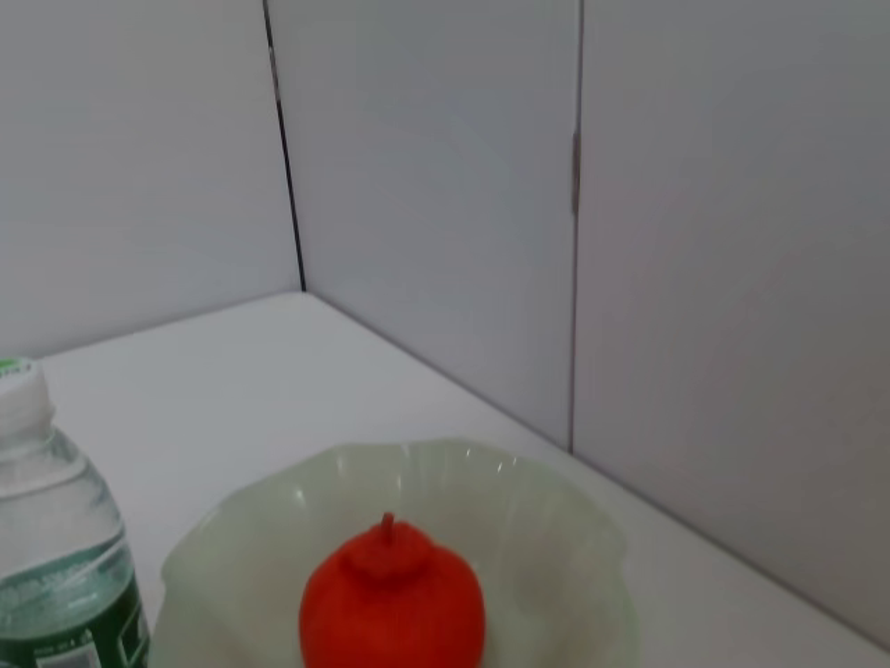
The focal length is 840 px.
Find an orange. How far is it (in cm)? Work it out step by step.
Location: (392, 603)
Endpoints: (303, 590), (480, 590)
Apparent size = 480 − 303 = 177 px
Real size ≈ 8.0 cm
Depth = focal length × real size / apparent size = 840 × 8.0 / 177 = 38.0 cm
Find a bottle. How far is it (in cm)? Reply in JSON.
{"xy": [56, 558], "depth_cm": 31.7}
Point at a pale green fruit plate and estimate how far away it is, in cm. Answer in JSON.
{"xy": [556, 522], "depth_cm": 43.1}
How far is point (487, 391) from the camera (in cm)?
62.8
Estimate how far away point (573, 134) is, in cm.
47.4
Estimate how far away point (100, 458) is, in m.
0.580
